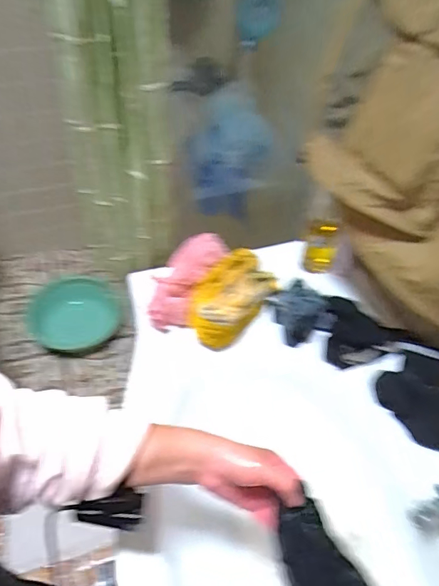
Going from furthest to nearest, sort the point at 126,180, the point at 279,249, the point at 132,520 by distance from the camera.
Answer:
1. the point at 279,249
2. the point at 126,180
3. the point at 132,520

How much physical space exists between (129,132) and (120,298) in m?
1.286

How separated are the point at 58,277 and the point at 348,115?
1697 millimetres

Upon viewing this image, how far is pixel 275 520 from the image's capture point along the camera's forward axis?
1.574 feet

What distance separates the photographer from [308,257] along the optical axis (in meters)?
0.839

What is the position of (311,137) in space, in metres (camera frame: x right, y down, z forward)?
(0.133, -0.224, 0.634)

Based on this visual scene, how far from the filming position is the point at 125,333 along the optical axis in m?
1.851

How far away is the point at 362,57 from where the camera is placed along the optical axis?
1.880 feet

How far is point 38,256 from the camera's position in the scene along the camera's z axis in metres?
2.186

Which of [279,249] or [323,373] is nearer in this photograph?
[323,373]

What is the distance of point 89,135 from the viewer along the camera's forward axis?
619mm

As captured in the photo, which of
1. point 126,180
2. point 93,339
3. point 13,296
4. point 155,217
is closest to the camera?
point 126,180

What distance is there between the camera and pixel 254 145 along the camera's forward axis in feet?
2.795

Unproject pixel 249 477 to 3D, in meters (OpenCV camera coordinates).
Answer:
(0.030, 0.188, 0.448)

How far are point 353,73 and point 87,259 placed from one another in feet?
5.813

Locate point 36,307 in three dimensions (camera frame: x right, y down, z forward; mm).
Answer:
(-785, 63, 1888)

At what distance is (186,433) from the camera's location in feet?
1.514

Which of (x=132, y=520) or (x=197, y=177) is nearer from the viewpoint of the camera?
(x=132, y=520)

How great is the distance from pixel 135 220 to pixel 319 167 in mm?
303

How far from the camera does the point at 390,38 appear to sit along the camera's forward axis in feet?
1.809

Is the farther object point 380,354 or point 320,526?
point 380,354

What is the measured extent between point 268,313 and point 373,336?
172mm

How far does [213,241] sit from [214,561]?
48.6 cm
